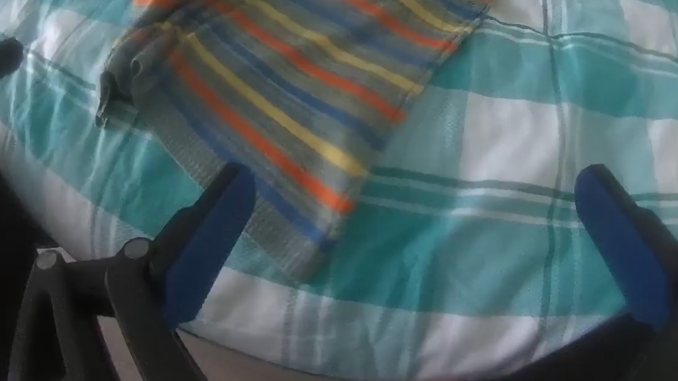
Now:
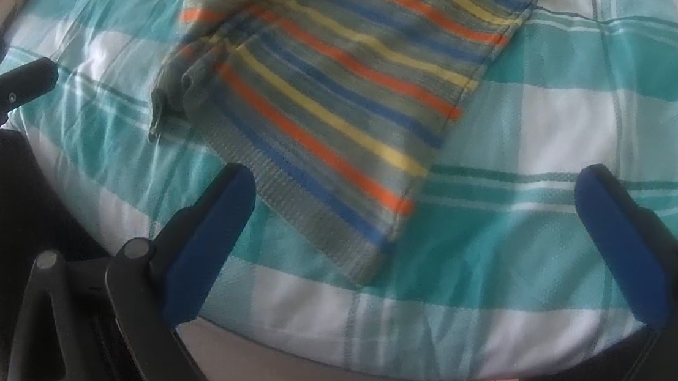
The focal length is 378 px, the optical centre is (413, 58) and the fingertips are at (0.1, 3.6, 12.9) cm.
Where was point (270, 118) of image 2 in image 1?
[216, 109]
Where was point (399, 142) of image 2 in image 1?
[341, 141]
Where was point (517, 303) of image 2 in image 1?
[455, 307]
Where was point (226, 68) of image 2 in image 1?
[176, 56]
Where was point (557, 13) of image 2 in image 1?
[508, 24]
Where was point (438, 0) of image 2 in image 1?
[390, 3]
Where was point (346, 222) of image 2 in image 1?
[286, 218]
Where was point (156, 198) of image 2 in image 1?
[100, 183]
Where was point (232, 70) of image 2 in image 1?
[181, 57]
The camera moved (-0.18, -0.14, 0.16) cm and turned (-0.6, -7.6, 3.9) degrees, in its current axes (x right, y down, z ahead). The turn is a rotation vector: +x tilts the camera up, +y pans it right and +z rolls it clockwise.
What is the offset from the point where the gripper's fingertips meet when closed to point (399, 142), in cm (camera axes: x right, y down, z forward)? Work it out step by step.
Match in image 1: (341, 141)
Lens distortion: small
With the camera's turn undone = (341, 141) rotated by (0.6, 7.6, -3.9) degrees = (398, 139)
Parallax in y = 139 − 142 = -3 px, too small to triangulate
Depth ≈ 25.3 cm
Right of the camera = (x − centre x) × depth / focal length = (399 − 413) × 25.3 / 378 = -0.9 cm
Down from the camera = (y − centre y) × depth / focal length = (142 − 58) × 25.3 / 378 = 5.6 cm
From the fingertips = (right, down, depth) − fingertips = (-0.9, 5.6, 25.3) − (0.1, 3.6, 12.9) = (-1.0, 2.0, 12.4) cm
Between the fingers? no
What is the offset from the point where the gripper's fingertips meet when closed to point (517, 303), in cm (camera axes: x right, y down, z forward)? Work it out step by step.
Match in image 1: (455, 307)
Lens distortion: too large to triangulate
Depth ≈ 19.5 cm
Right of the camera ≈ 6.6 cm
Down from the camera ≈ 15.5 cm
From the fingertips = (right, down, depth) − fingertips = (6.6, 15.5, 19.5) − (0.1, 3.6, 12.9) = (6.5, 11.9, 6.6) cm
Between the fingers? no
